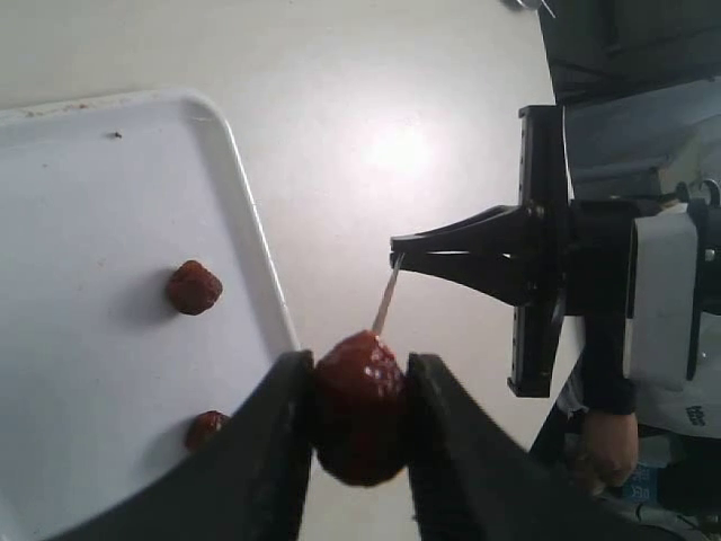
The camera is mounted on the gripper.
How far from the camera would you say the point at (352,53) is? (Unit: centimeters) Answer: ~47.4 cm.
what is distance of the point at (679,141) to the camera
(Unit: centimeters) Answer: ~266.4 cm.
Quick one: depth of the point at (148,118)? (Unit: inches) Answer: ~12.4 in.
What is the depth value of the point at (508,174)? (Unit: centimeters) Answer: ~71.0 cm.
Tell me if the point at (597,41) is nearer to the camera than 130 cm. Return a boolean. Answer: False
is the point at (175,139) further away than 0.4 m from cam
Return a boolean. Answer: False
